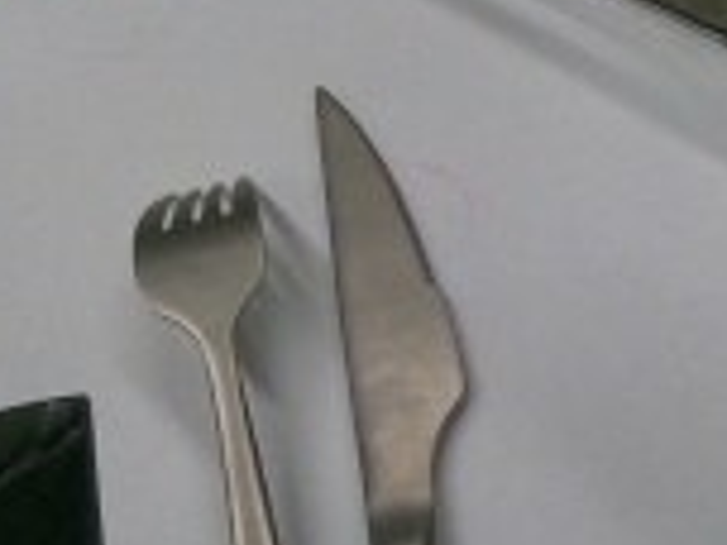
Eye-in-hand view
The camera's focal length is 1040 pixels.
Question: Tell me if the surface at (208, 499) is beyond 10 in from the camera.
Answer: No.

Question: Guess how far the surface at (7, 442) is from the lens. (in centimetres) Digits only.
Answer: 8.3

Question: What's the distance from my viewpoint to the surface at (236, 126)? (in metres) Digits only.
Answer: 0.251

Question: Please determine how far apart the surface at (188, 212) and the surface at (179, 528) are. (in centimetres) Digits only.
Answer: 6.7

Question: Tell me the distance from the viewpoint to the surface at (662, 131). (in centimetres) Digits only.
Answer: 22.3

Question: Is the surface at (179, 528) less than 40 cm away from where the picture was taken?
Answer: Yes.

